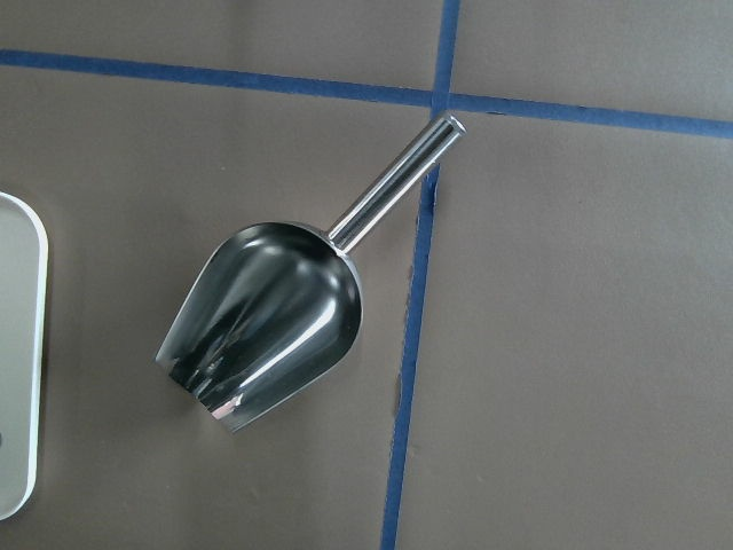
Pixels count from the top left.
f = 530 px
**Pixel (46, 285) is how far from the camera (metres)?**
0.349

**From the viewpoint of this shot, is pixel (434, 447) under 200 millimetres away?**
no

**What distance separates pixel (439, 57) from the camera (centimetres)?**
32.7

